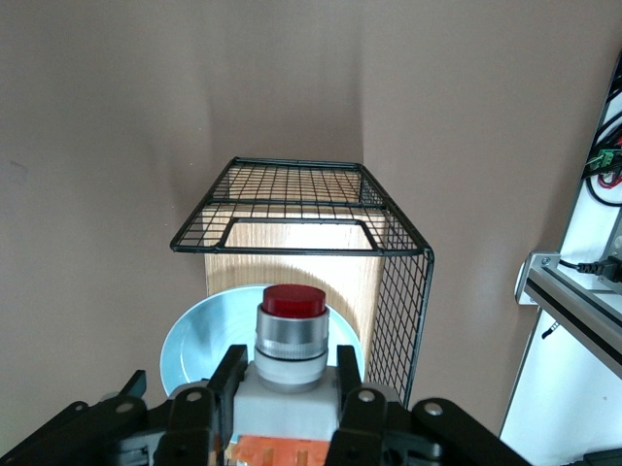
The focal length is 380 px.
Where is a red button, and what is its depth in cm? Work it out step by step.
Location: (290, 301)
Endpoints: (263, 301), (325, 301)
Apparent size = 325 − 263 = 62 px
Actual size ≈ 2.3 cm
Depth = focal length × actual size / apparent size = 380 × 2.3 / 62 = 14.1 cm
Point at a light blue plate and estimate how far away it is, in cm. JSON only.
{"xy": [219, 322], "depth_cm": 33.8}
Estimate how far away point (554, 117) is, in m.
0.445
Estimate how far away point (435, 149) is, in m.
0.451
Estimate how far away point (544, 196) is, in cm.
48.1
